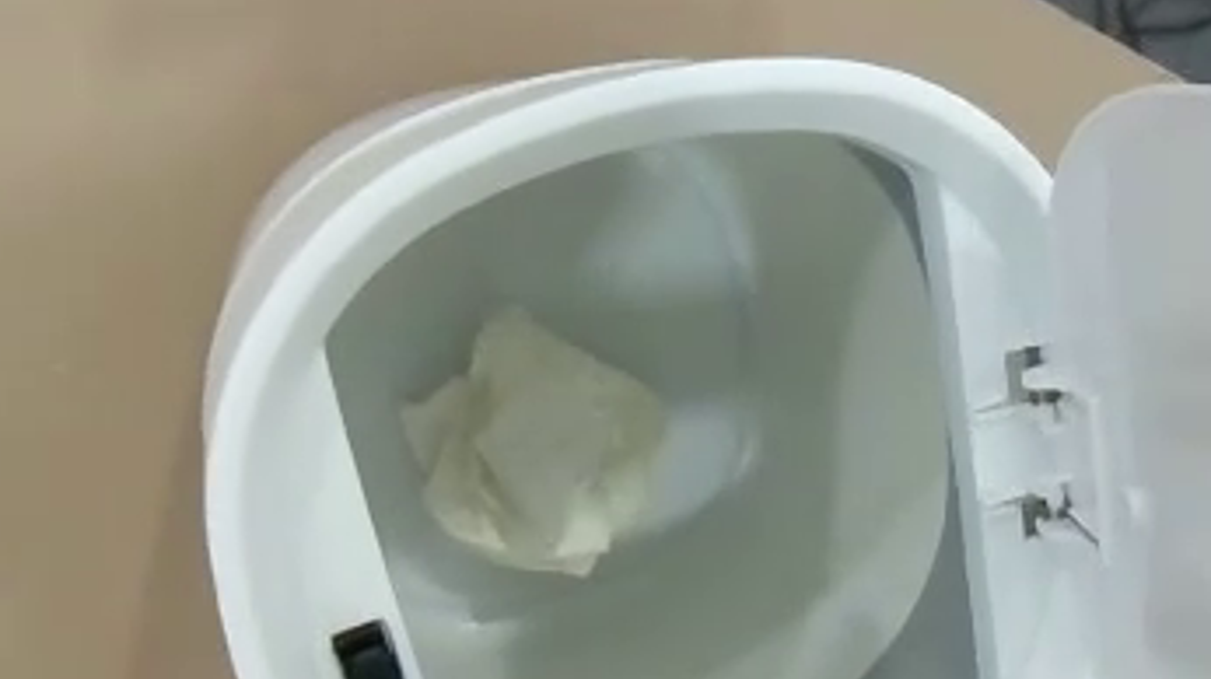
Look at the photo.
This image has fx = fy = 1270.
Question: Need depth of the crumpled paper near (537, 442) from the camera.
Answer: 269 mm

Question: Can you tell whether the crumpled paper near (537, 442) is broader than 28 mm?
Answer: yes

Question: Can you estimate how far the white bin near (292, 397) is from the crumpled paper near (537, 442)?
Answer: 125 mm

